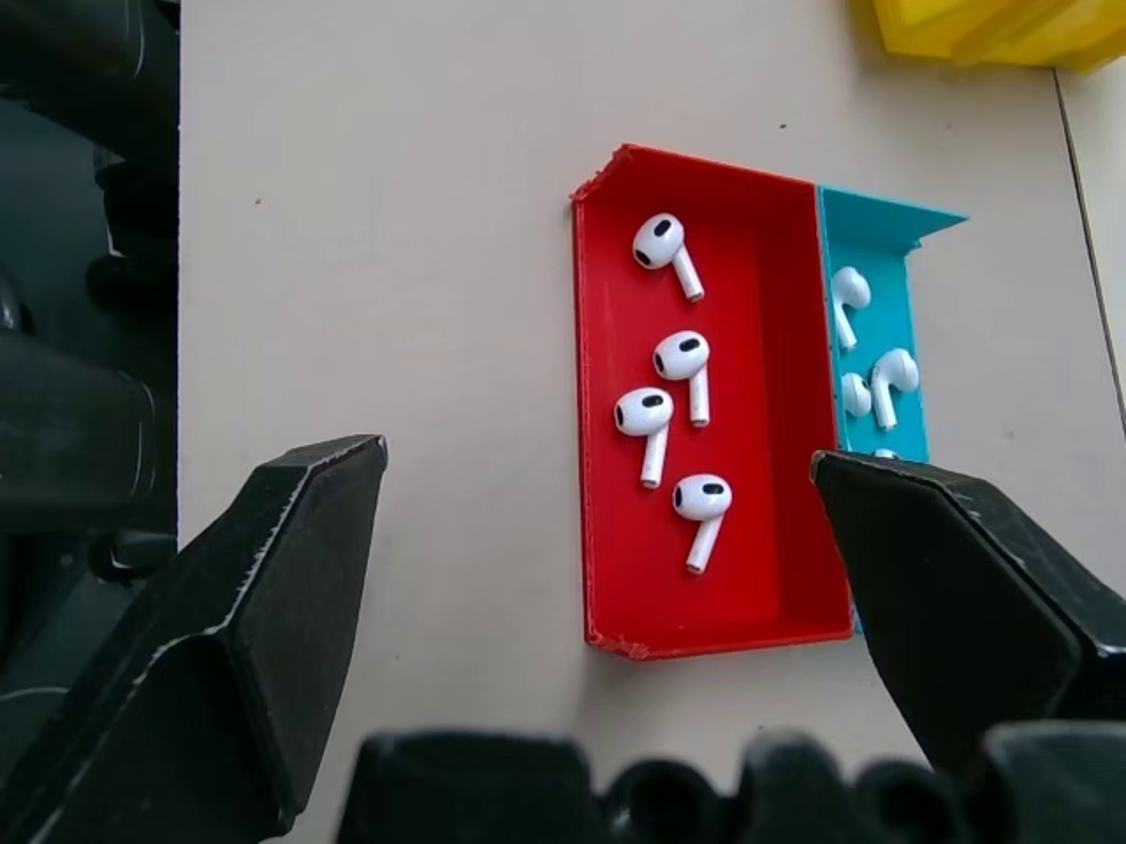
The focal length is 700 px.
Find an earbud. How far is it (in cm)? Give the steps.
Location: (658, 241)
Opposite edges: (645, 268), (687, 254)
Apparent size = √((687 - 645)² + (268 - 254)²) = 44 px
Real size ≈ 1.5 cm
Depth = focal length · real size / apparent size = 700 · 1.5 / 44 = 23.9 cm
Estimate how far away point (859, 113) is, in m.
0.290
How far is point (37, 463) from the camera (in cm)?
31.3
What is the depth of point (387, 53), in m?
0.217
